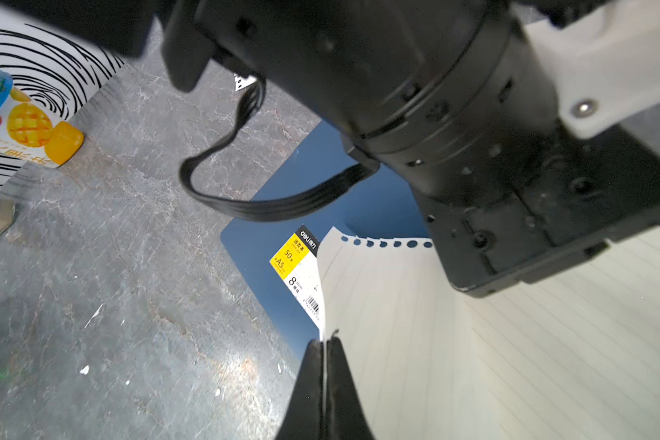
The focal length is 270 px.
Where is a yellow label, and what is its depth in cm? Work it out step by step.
Position in the image: (290, 254)
Edges: (276, 271), (302, 241)
Size in the image = sqrt((302 - 276)^2 + (271 - 241)^2) = 40 px
Actual size ≈ 3.1 cm
Depth = focal length * actual size / size in the image = 270 * 3.1 / 40 = 20.9 cm
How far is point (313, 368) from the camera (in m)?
0.077
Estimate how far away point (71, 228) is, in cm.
32.7
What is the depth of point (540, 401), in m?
0.145
